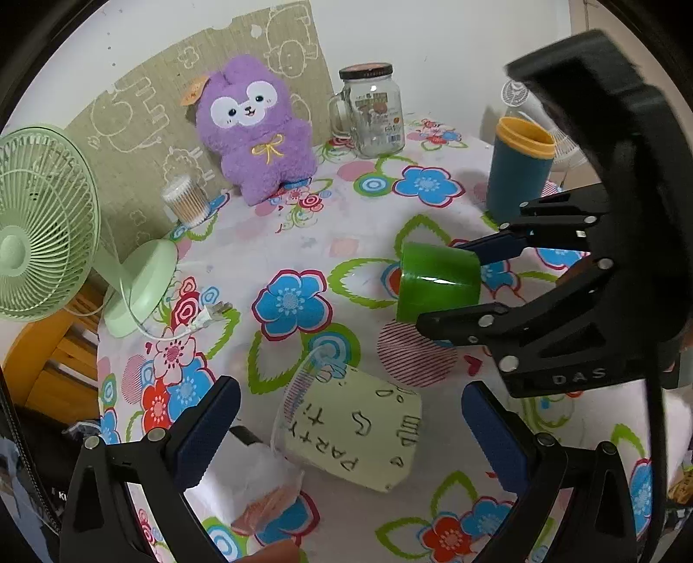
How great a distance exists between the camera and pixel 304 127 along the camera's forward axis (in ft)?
1.02

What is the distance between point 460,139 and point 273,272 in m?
0.37

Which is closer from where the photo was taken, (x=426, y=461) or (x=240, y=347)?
(x=426, y=461)

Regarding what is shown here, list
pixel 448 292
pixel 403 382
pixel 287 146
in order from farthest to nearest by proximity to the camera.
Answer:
pixel 287 146 → pixel 403 382 → pixel 448 292

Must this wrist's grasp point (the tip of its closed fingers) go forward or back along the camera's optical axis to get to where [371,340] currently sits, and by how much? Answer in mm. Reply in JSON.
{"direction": "forward", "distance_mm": 79}

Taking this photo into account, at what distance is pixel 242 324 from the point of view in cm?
24.2

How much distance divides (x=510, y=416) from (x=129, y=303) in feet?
1.35

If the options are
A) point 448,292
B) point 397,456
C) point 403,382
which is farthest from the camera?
point 403,382

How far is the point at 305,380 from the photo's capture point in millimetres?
131

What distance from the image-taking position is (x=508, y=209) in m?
0.22

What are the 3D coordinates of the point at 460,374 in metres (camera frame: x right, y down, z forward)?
(0.082, 0.054, 0.181)

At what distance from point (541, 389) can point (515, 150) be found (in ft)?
0.65

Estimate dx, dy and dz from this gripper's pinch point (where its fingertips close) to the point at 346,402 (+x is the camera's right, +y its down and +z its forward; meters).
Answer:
(-0.001, 0.015, -0.006)

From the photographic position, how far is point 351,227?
280mm

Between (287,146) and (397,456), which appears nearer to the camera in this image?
(397,456)

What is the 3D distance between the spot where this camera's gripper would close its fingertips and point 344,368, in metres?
0.01

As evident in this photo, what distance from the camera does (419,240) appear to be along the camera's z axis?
0.25 m

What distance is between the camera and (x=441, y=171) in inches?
12.20

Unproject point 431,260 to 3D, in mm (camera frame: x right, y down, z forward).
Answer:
(47, -24, 145)

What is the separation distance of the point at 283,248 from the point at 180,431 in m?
0.24

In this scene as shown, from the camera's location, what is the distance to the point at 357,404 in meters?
0.12

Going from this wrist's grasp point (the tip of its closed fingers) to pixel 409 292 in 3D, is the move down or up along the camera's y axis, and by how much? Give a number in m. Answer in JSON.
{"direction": "up", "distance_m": 0.040}

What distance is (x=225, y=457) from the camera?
122 millimetres

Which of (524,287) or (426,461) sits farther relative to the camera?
(524,287)

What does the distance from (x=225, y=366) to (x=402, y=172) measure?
315 mm

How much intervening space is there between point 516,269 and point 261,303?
0.817 ft

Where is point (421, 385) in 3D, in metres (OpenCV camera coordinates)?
(0.053, 0.061, 0.183)
